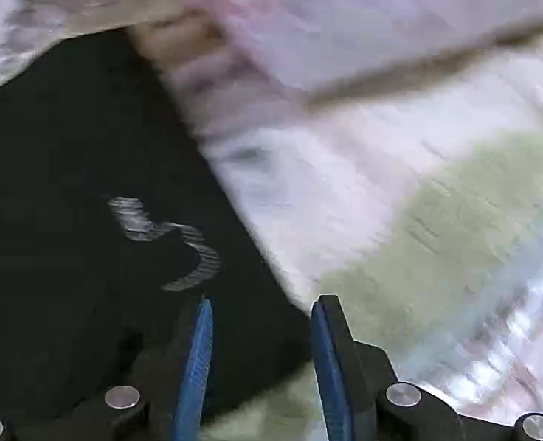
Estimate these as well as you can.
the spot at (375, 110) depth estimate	23.6 centimetres
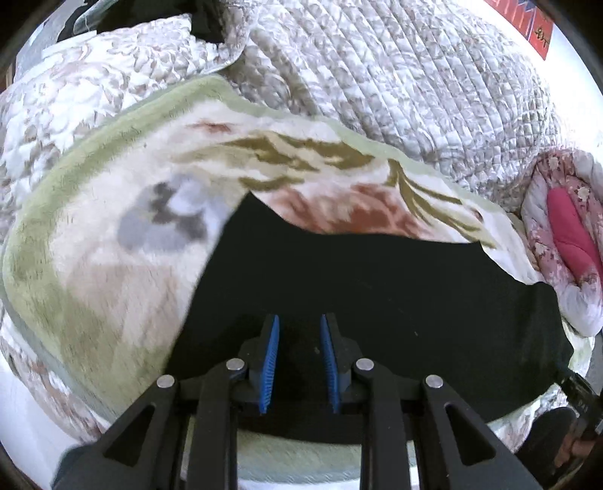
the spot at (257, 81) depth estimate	35.2 centimetres
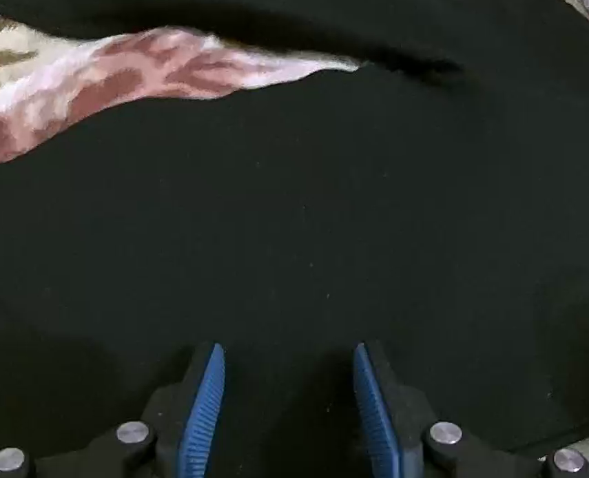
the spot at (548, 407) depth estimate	12.4 centimetres
